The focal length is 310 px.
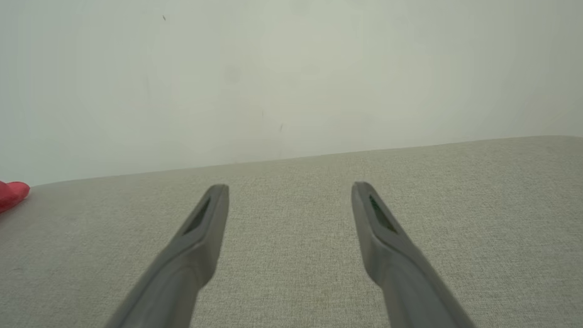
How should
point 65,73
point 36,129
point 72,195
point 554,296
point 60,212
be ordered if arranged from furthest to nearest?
point 36,129, point 65,73, point 72,195, point 60,212, point 554,296

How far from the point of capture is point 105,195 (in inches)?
18.03

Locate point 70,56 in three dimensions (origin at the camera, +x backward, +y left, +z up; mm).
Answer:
(-663, 467, 226)

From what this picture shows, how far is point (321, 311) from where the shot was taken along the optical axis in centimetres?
21.7

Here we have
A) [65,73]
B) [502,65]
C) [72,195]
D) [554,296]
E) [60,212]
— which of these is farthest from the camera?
[65,73]

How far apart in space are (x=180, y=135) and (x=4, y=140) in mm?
483

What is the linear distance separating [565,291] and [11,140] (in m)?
1.075

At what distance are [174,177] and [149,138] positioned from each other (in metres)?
0.285

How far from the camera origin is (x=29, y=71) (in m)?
0.690

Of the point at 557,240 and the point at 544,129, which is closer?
the point at 557,240

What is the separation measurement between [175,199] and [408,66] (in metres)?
0.465

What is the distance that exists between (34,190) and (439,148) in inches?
27.09

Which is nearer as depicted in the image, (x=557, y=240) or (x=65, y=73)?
(x=557, y=240)

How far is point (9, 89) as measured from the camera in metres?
0.715

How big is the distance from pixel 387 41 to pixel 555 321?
50.0 centimetres

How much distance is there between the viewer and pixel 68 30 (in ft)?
2.108

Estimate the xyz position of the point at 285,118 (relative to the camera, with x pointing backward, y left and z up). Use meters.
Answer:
(-0.645, 0.011, 0.093)

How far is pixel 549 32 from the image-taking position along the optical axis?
0.513 meters

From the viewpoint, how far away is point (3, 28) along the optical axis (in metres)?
0.661

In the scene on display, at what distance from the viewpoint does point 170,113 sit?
679 mm

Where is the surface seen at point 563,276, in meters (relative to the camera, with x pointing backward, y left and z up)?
(-0.206, -0.199, -0.082)

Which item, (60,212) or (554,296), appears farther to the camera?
(60,212)

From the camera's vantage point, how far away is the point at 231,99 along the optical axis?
0.646 m
